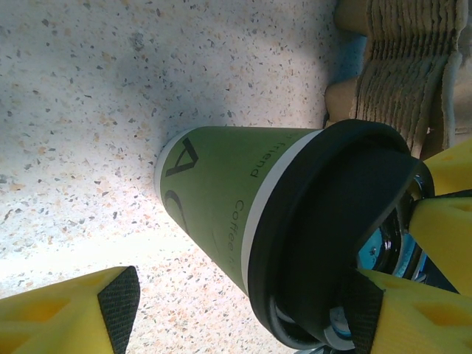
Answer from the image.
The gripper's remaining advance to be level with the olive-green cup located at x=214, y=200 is 0.024m.
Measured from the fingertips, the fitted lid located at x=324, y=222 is 0.035m away.
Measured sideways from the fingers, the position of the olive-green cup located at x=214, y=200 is 0.009m left.
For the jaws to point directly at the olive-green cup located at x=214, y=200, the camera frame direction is up.
